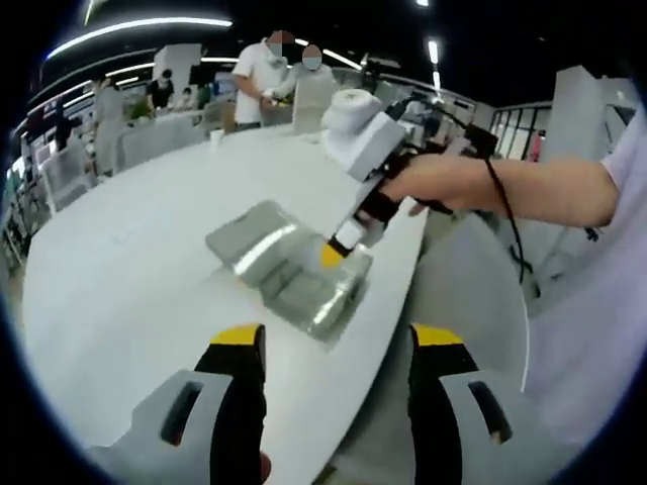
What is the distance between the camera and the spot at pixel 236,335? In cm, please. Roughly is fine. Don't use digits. nine centimetres
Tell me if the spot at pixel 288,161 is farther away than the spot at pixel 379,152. yes
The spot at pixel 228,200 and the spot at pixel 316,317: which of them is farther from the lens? the spot at pixel 228,200
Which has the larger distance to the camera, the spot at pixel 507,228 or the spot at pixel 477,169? the spot at pixel 507,228
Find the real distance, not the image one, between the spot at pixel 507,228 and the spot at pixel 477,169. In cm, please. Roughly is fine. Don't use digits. two hundred seventy centimetres
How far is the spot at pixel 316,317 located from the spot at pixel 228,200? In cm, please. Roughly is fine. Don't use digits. forty-one centimetres
